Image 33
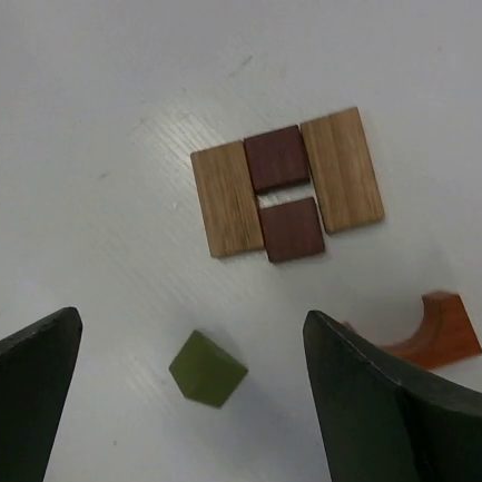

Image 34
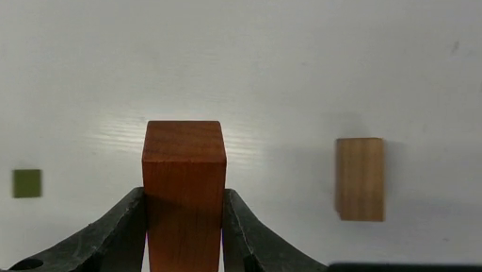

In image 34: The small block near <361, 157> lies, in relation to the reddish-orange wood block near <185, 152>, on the right side of it in the image.
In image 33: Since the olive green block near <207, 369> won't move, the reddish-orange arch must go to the left in the image to meet it.
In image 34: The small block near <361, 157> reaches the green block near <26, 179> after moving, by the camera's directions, 29.7 cm left, 2.5 cm down and 12.1 cm forward.
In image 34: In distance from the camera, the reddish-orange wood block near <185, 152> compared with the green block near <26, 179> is closer.
